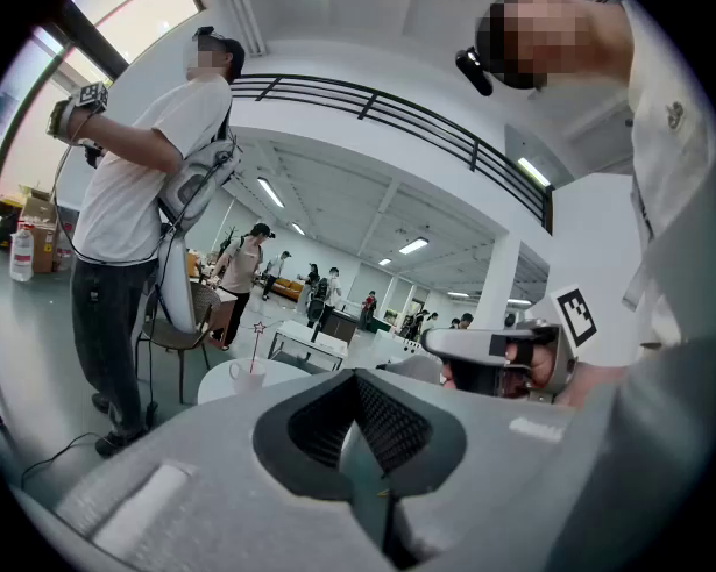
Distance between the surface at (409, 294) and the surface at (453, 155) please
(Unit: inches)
155.7
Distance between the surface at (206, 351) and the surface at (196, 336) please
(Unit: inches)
25.2
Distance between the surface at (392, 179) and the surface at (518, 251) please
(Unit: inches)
72.0
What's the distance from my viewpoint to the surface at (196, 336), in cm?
90.7
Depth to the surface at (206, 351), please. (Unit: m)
1.330
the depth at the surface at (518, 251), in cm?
171.2
